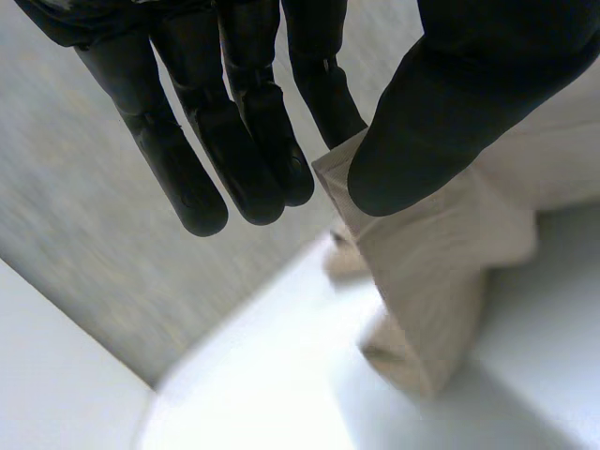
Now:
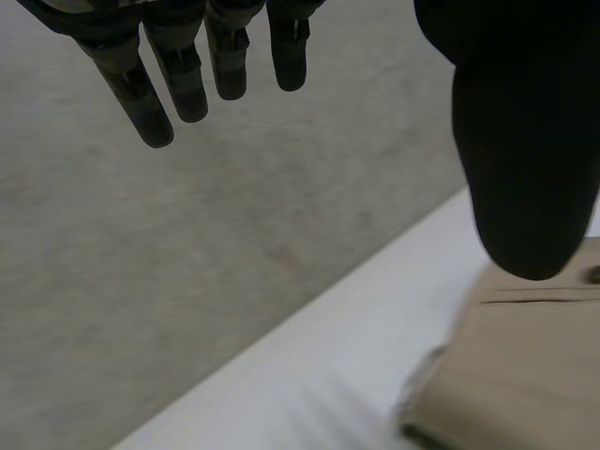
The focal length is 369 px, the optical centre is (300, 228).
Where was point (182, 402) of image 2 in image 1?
[289, 269]
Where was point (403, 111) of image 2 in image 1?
out of view
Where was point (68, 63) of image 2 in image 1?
out of view
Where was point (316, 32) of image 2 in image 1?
out of view
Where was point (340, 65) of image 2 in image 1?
out of view
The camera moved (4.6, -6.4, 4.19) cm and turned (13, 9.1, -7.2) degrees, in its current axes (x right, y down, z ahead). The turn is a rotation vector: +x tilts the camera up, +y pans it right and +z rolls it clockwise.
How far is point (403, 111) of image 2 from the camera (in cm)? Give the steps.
Match in image 1: out of view, so can't triangulate
Depth by eye: about 75.2 cm
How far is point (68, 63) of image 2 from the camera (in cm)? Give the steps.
Match in image 1: out of view, so can't triangulate
Depth by eye: about 55.5 cm
